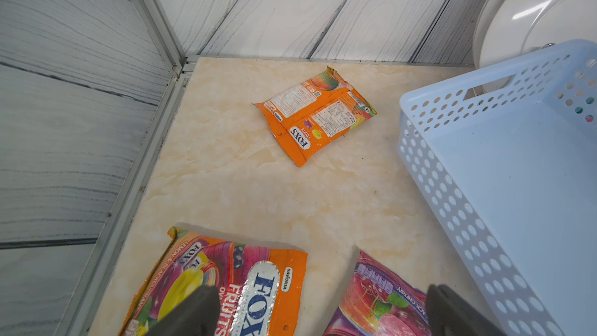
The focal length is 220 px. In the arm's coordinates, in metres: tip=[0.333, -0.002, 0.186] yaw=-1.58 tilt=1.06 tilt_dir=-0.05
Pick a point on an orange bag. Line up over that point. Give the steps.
Orange bag: at (230, 292)
Spot straight below the gripper: (305, 311)
Offset right in the image ≈ -0.075 m
Offset up in the image ≈ 0.014 m
Image right, in the arm's axes = (cos(yaw), sin(yaw)) = (cos(-1.58), sin(-1.58)) = (-0.009, -1.000)
Image up, in the arm's axes = (-sin(yaw), cos(yaw)) = (1.000, -0.009)
Move = offset right × image right + offset up × image up = -0.075 × (-0.009, -1.000) + 0.014 × (1.000, -0.009) = (0.015, 0.075) m
New position = tip + move = (0.333, -0.002) + (0.015, 0.075) = (0.348, 0.073) m
Distance to move = √(0.015² + 0.075²) = 0.076 m
Lined up to begin with (within 0.02 m)? 0.076 ≥ 0.02, so no
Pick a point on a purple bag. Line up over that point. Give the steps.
Purple bag: at (379, 316)
Spot straight below the gripper: (305, 311)
Offset right in the image ≈ 0.074 m
Offset up in the image ≈ -0.004 m
Image right, in the arm's axes = (cos(yaw), sin(yaw)) = (cos(-1.58), sin(-1.58)) = (-0.009, -1.000)
Image up, in the arm's axes = (-sin(yaw), cos(yaw)) = (1.000, -0.009)
Move = offset right × image right + offset up × image up = 0.074 × (-0.009, -1.000) + (-0.004) × (1.000, -0.009) = (-0.005, -0.074) m
New position = tip + move = (0.333, -0.002) + (-0.005, -0.074) = (0.328, -0.076) m
Distance to move = √((-0.005)² + (-0.074)²) = 0.074 m
Lined up to begin with (within 0.02 m)? 0.074 ≥ 0.02, so no
